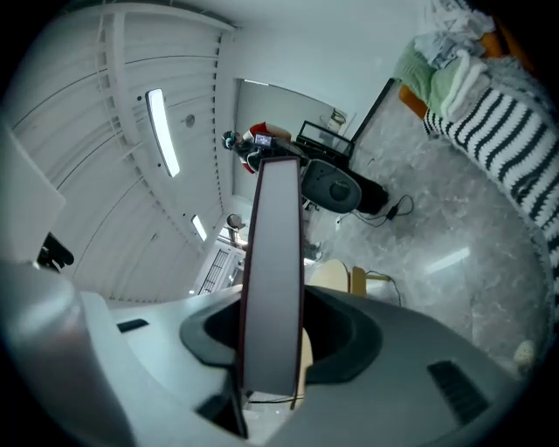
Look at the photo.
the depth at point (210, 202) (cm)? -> Looks like 327.8 cm.
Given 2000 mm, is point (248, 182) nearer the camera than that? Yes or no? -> no
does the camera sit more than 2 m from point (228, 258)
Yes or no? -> yes
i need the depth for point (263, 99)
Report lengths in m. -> It's 1.999 m away.
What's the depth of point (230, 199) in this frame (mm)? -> The depth is 4341 mm.
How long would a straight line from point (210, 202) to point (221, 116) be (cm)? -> Approximately 212.0 cm.
